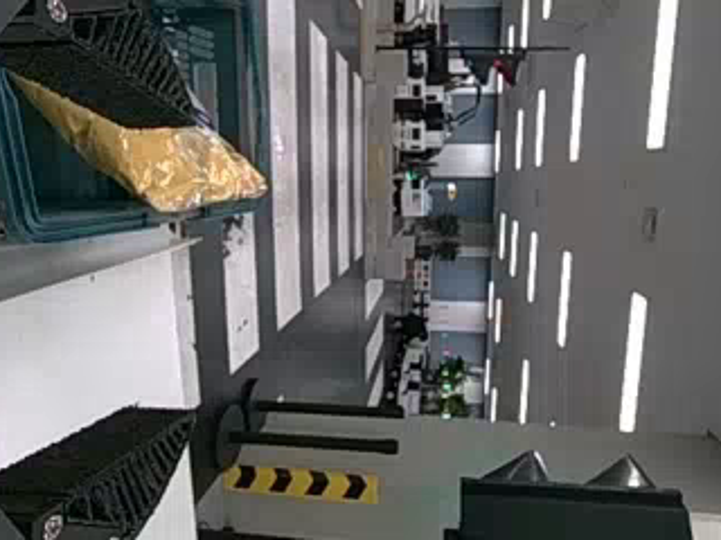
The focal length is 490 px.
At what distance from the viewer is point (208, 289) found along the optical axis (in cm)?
230.8

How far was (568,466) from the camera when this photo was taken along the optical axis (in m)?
2.522

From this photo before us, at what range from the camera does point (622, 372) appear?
417.7cm

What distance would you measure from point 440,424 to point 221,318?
4.936ft

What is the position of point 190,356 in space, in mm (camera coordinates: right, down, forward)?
(-746, 382, 2171)

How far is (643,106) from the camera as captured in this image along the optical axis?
393.7 centimetres

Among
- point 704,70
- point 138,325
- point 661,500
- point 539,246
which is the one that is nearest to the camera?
point 138,325

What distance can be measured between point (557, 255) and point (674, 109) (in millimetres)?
3528

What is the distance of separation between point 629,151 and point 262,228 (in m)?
3.298

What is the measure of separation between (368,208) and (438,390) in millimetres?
5221

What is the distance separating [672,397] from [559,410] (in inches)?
122.74

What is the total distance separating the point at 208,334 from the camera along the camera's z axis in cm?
232.2

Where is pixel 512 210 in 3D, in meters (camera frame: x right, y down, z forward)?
(3.398, -1.334, 10.794)

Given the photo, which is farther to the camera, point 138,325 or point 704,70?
point 704,70

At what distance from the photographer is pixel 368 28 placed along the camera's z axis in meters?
6.005

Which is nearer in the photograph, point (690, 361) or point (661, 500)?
point (661, 500)

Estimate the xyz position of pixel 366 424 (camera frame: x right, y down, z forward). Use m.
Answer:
(0.037, 0.968, 3.065)

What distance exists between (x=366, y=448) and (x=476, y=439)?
2.687ft

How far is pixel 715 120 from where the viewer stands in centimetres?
285.2

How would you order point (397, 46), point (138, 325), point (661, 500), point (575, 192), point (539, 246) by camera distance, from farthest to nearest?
1. point (539, 246)
2. point (397, 46)
3. point (575, 192)
4. point (661, 500)
5. point (138, 325)

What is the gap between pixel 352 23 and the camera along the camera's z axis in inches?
216.25

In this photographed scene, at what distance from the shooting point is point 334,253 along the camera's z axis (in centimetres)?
488.8

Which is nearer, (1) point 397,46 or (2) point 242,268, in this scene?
(2) point 242,268
